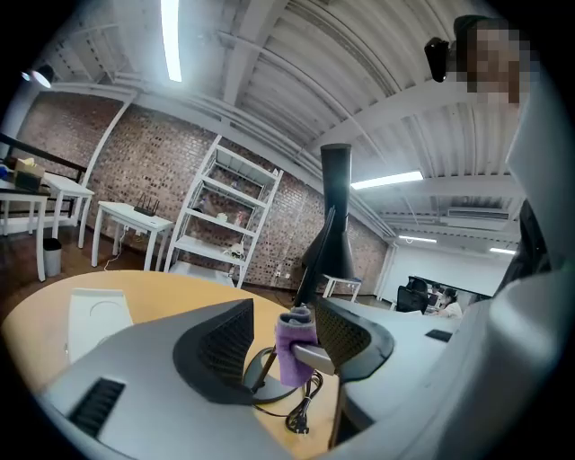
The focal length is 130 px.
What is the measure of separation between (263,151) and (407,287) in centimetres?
295.6

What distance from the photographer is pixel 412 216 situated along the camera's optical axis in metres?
3.010

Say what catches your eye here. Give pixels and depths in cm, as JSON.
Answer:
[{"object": "cloth", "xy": [293, 346], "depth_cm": 17.0}]

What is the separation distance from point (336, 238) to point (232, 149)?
2.442 metres

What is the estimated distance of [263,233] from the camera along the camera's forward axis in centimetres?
242.0

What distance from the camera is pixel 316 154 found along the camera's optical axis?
218.2 centimetres

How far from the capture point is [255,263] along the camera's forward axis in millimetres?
2399

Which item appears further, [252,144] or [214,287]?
[252,144]

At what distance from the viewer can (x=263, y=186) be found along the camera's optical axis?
2.275 meters

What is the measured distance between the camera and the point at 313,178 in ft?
9.137

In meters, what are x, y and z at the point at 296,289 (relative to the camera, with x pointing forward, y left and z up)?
(2.883, -0.221, -1.365)

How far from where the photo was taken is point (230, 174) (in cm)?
204.7

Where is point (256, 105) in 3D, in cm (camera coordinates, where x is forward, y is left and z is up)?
(173.7, 48.3, 201.9)

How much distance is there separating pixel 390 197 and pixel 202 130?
4218mm

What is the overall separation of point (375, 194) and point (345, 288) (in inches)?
112.96

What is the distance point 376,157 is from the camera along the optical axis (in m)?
1.958

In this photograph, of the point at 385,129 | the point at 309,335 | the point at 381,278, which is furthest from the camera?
the point at 381,278

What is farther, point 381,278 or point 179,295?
point 381,278
